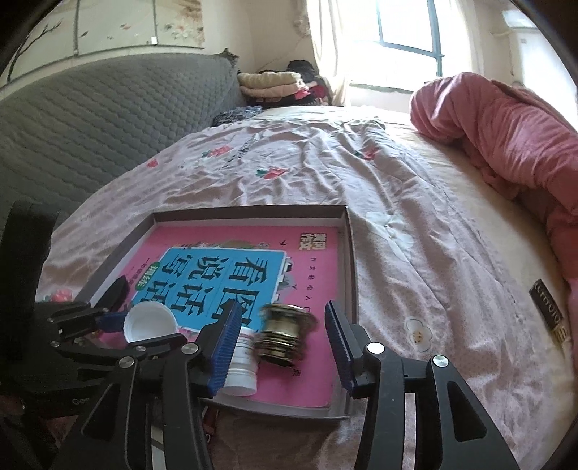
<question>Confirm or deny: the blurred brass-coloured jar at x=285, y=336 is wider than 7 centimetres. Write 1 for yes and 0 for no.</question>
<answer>0</answer>
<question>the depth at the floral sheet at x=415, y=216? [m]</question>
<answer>~0.272 metres.</answer>
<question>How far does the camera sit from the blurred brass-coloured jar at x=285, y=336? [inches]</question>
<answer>~5.5 inches.</answer>
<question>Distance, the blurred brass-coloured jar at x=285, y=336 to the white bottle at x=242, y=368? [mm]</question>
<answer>~36 millimetres.</answer>
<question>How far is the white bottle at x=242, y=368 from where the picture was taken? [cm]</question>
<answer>~12.6 centimetres.</answer>
